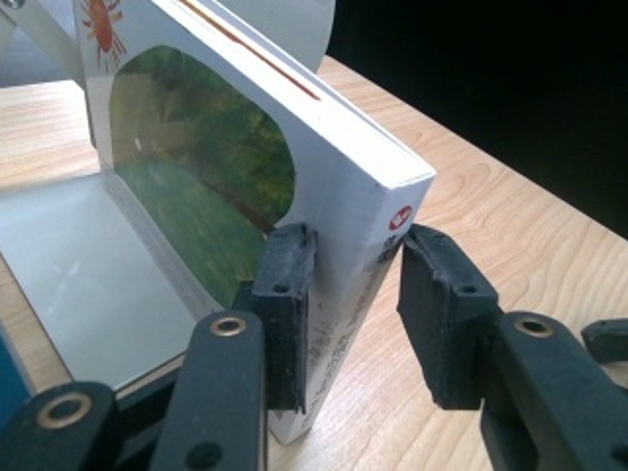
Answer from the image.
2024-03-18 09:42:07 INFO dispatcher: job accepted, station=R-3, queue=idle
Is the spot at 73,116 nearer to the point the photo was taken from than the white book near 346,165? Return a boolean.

false

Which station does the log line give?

R-3

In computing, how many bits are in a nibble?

Four bits

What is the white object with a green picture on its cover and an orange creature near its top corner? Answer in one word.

Book

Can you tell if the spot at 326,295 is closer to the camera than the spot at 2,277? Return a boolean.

true

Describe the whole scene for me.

A black two-fingered gripper is positioned around the edge of a white book standing upright on a light wooden surface. The book has a green picture on its cover and a small red logo on its spine. A flat pale grey piece lies beside it, and the background at the upper right is very dark.

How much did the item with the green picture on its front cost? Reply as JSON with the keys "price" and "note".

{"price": null, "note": "The photo doesn't show what it cost, so I can't tell."}

